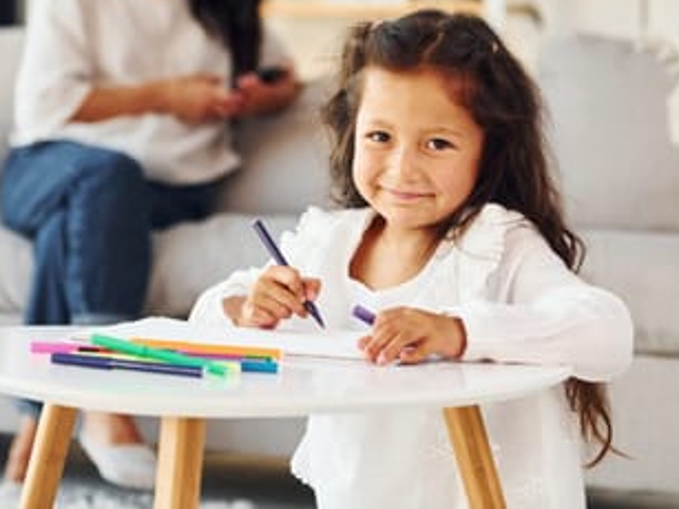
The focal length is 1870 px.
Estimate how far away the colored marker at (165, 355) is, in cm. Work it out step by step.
Edge pixels: (90, 339), (239, 373)
Physical span across the view ≈ 11.4 cm
Span in the image = √((239 − 90)² + (373 − 339)²) = 153 px
Distance from the camera = focal length × physical span ÷ span in the image = 1870 × 11.4 ÷ 153 = 139.3 cm
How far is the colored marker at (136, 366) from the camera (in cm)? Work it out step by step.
Edge pixels: (49, 357), (203, 373)
Physical span across the view ≈ 11.4 cm
Span in the image = √((203 − 49)² + (373 − 357)²) = 155 px
Distance from the camera = focal length × physical span ÷ span in the image = 1870 × 11.4 ÷ 155 = 137.5 cm
